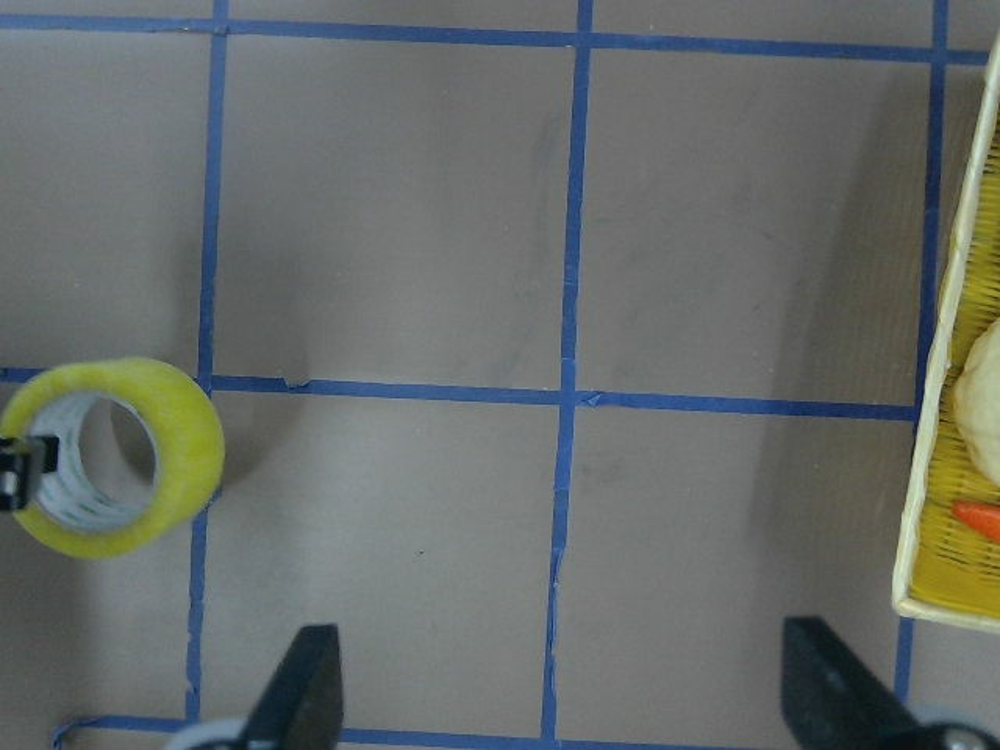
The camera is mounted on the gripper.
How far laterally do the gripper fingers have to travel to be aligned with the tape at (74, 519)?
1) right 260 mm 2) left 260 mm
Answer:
2)
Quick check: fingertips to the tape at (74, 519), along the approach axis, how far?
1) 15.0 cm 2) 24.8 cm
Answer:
2)
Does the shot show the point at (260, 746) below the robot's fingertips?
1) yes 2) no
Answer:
1)
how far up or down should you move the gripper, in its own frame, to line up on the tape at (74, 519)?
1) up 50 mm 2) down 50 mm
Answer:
2)
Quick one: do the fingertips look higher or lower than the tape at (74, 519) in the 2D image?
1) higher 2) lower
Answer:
2)
